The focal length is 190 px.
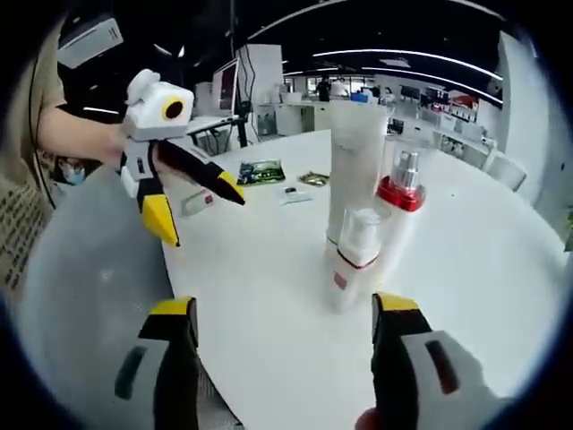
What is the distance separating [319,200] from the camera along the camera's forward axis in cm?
36.0

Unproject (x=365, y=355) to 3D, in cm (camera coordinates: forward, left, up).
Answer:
(13.2, -7.9, -13.6)

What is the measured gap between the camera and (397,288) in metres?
0.19

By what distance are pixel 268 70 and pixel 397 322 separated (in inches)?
199.99

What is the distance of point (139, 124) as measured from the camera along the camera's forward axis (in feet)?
0.44

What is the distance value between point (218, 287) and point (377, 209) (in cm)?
19.7

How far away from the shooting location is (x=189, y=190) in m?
0.44

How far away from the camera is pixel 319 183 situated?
41.9cm

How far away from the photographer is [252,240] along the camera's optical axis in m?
0.28

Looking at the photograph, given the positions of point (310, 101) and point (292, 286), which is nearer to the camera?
point (292, 286)

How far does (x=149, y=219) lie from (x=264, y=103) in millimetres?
4491

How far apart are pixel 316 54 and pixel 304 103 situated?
2801 millimetres

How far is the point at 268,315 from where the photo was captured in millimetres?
181

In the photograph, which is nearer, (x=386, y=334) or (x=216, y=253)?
(x=386, y=334)

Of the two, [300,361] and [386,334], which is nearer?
[386,334]

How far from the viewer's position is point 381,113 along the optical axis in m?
0.12

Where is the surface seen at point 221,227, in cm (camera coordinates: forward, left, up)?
(31.1, 10.8, -2.2)

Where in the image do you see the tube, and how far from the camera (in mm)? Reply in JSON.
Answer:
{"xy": [356, 161], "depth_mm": 155}
